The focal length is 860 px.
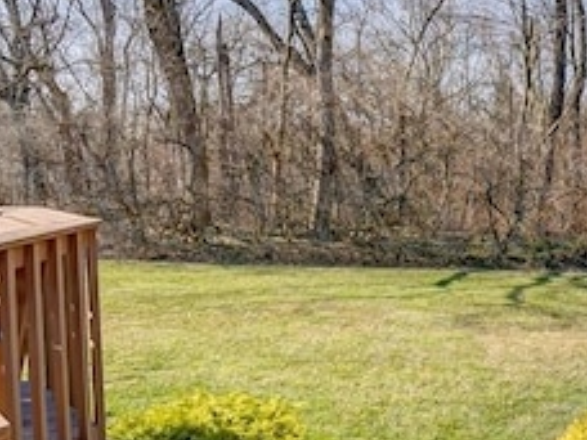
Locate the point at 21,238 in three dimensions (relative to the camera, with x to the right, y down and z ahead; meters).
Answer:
(-0.92, 0.06, 3.13)

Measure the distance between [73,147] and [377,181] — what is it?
4.24 metres

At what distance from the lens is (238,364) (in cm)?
616

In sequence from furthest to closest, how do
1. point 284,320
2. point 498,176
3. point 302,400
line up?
point 498,176
point 284,320
point 302,400

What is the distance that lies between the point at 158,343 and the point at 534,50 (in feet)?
26.5

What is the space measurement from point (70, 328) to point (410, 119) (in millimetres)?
8154

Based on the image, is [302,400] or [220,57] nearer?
[302,400]

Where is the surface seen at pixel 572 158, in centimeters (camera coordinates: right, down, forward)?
(374, -83, 1100)

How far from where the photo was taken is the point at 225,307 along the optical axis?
8156 mm

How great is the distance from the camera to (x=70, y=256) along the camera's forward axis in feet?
12.2

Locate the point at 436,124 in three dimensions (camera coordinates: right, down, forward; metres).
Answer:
(1.92, -1.27, 11.21)

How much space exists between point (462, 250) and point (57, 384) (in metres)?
8.26

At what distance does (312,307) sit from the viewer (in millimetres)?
8060

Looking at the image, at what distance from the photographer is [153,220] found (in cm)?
1210

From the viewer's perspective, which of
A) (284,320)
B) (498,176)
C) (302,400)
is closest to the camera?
(302,400)

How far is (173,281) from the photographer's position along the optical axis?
964 centimetres

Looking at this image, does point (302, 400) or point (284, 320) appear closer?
point (302, 400)

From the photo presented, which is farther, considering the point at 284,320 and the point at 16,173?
the point at 16,173

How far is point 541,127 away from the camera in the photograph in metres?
11.3

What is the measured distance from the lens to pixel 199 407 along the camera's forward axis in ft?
12.8

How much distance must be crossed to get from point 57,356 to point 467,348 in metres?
3.70

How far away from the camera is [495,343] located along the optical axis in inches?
258

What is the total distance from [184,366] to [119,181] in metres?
6.49
